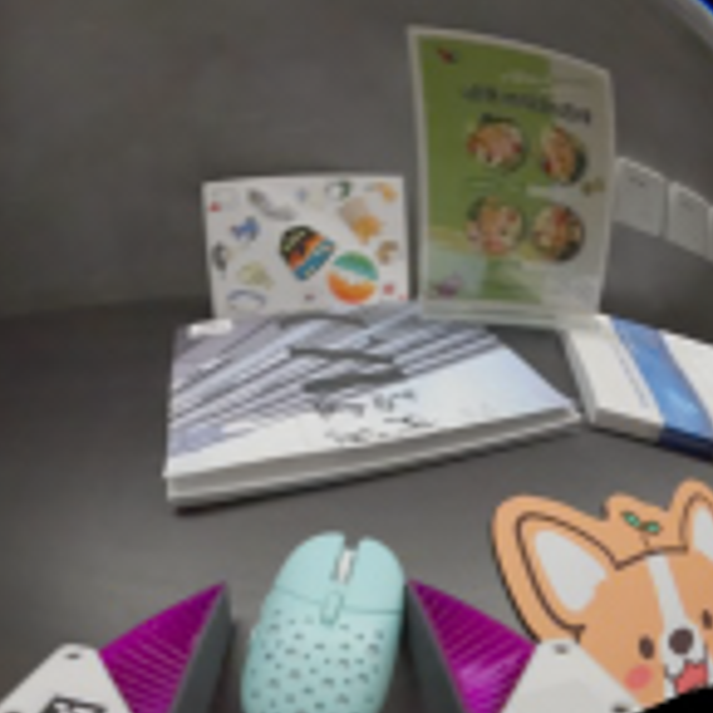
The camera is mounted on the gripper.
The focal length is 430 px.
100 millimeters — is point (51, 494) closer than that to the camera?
no
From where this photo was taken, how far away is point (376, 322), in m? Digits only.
0.428
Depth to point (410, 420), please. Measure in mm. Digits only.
290
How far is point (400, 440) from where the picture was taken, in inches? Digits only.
10.3
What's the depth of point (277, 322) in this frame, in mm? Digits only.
424
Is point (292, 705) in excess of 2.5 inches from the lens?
yes
